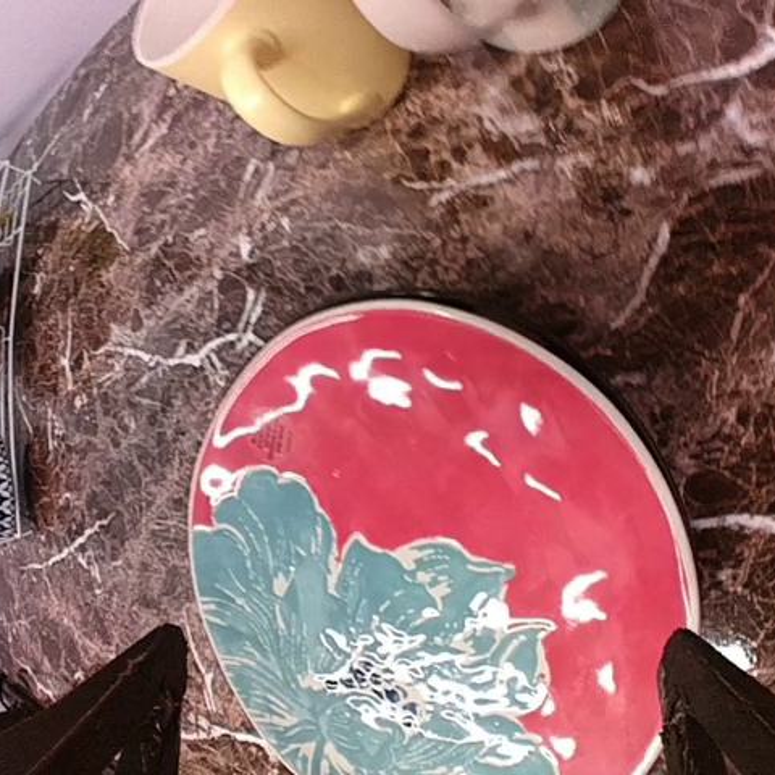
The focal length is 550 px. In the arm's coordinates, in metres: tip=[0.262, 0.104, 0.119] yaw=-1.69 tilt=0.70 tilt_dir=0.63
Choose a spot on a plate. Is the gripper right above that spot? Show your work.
Plate: at (446, 577)
Where the gripper would land: (557, 563)
Error right in the image ≈ -0.042 m
Error up in the image ≈ -0.011 m
Image right, in the arm's axes = (cos(yaw), sin(yaw)) = (cos(-1.69), sin(-1.69)) = (-0.119, -0.993)
Image up, in the arm's axes = (-sin(yaw), cos(yaw)) = (0.993, -0.119)
Move = error right × image right + error up × image up = -0.042 × (-0.119, -0.993) + (-0.011) × (0.993, -0.119) = (-0.006, 0.043) m
New position = tip + move = (0.262, 0.104) + (-0.006, 0.043) = (0.256, 0.147) m
Length of the move = √((-0.006)² + 0.043²) = 0.043 m
Lined up (within 0.02 m)? 0.043 ≥ 0.02, so no
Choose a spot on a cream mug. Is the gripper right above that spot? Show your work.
Cream mug: at (302, 68)
Where the gripper would land: (557, 563)
Error right in the image ≈ -0.074 m
Error up in the image ≈ 0.170 m
Image right, in the arm's axes = (cos(yaw), sin(yaw)) = (cos(-1.69), sin(-1.69)) = (-0.119, -0.993)
Image up, in the arm's axes = (-sin(yaw), cos(yaw)) = (0.993, -0.119)
Move = error right × image right + error up × image up = -0.074 × (-0.119, -0.993) + 0.170 × (0.993, -0.119) = (0.178, 0.053) m
New position = tip + move = (0.262, 0.104) + (0.178, 0.053) = (0.440, 0.157) m
Length of the move = √(0.178² + 0.053²) = 0.186 m
Lined up (within 0.02 m)? 0.186 ≥ 0.02, so no
